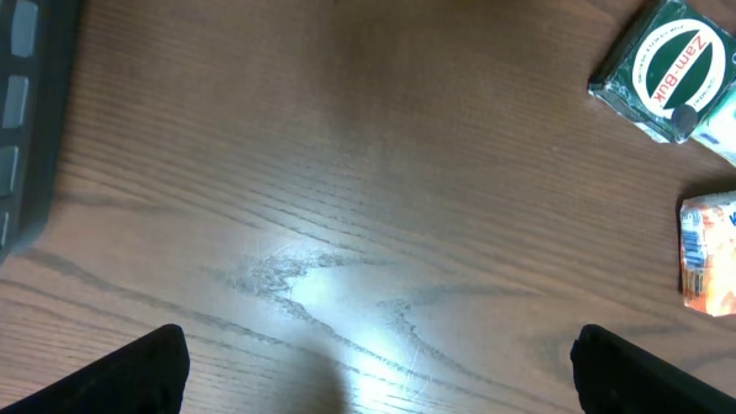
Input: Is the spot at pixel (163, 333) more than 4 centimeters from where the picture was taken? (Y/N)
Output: Y
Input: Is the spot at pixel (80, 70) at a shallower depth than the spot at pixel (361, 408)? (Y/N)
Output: Y
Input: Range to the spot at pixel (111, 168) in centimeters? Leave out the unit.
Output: 24.6
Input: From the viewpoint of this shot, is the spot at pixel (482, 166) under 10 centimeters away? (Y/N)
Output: N
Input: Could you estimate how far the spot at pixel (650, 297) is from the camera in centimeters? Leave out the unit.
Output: 28.0
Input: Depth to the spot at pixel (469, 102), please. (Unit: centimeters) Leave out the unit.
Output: 25.0
